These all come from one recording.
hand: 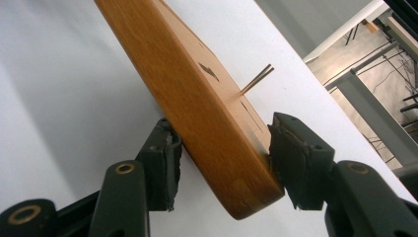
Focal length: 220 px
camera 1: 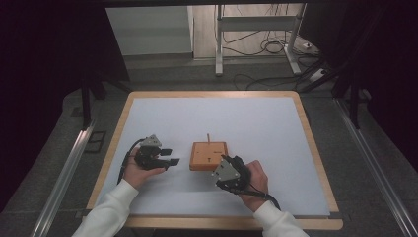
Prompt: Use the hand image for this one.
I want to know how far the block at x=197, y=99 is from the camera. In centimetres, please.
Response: roughly 7.9 centimeters

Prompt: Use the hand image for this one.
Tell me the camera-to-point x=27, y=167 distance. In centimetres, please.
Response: roughly 12.7 centimeters

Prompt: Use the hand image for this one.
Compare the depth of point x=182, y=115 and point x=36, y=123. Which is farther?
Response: point x=36, y=123

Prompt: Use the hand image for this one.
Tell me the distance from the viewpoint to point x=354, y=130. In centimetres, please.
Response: roughly 39.2 centimeters

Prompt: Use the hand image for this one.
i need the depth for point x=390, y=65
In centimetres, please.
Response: roughly 398.6 centimeters

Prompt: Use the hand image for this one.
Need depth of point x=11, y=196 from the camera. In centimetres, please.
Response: roughly 11.8 centimeters

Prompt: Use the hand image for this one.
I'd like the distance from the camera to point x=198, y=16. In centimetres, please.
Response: roughly 30.6 centimeters

